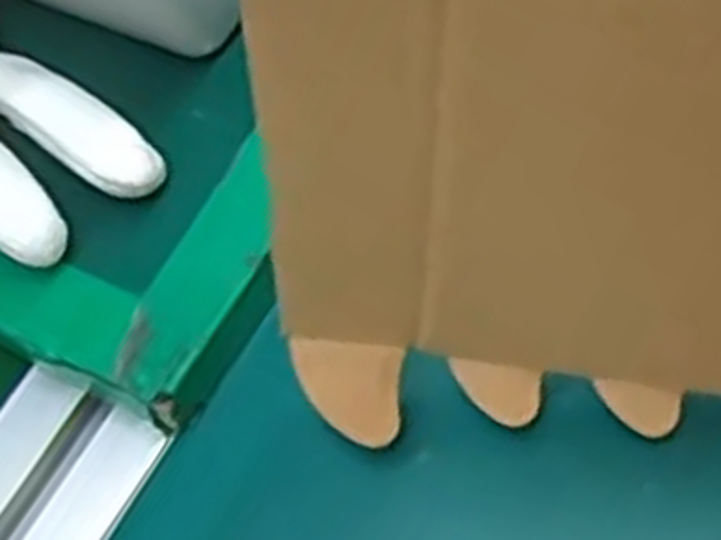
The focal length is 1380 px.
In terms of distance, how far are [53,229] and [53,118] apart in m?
0.027

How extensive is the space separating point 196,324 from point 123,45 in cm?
8.2

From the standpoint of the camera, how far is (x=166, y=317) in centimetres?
29.5

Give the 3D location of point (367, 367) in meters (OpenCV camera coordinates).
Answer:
(0.001, 0.020, 0.279)

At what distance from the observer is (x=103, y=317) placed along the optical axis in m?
0.303

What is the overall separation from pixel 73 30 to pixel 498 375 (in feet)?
0.461

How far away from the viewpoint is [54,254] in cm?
30.3

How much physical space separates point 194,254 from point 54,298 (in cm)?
3.5

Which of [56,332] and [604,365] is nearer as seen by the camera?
[604,365]

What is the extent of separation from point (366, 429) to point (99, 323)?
6.5 centimetres

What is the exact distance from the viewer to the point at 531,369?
28.0 cm

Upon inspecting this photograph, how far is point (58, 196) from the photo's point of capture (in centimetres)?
31.4

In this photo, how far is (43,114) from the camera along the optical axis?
1.023ft

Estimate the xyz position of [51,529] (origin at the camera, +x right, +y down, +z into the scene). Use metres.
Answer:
(-0.070, 0.058, 0.311)

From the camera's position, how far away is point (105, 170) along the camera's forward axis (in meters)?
0.306

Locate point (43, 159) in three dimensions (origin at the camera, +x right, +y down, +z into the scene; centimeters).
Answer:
(-7.3, -2.5, 31.7)

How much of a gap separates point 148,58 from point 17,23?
3.6 centimetres

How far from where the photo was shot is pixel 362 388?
0.280 meters

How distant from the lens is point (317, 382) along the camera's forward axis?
0.281m

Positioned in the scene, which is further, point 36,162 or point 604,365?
point 36,162
